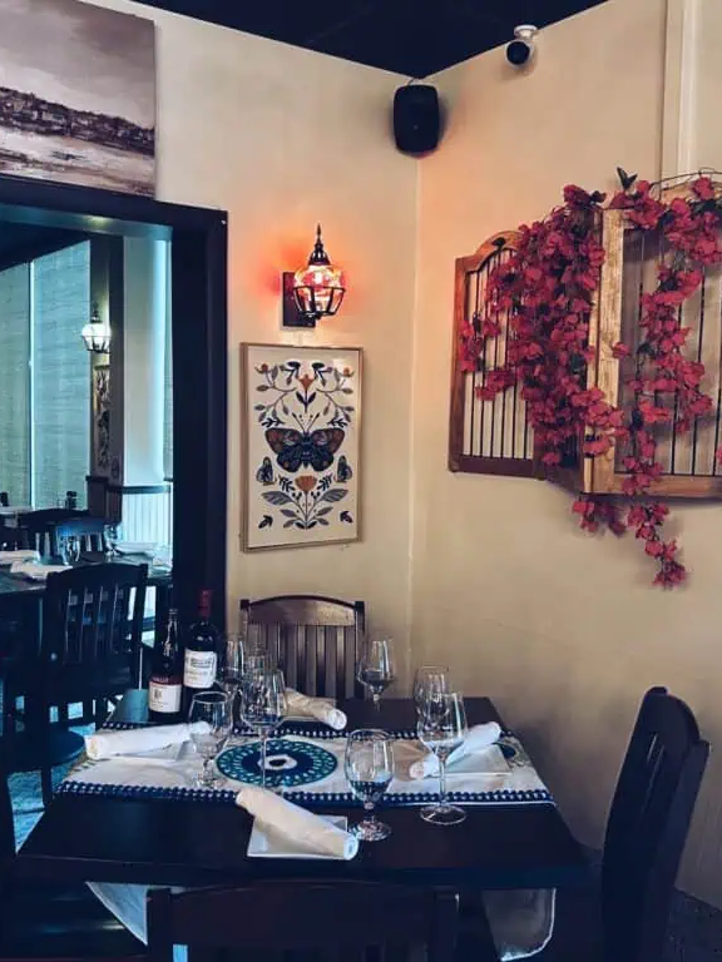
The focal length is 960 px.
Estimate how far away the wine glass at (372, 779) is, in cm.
175.0
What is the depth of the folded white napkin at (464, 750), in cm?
213.9
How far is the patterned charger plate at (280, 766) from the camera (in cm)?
206.1
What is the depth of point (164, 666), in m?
2.27
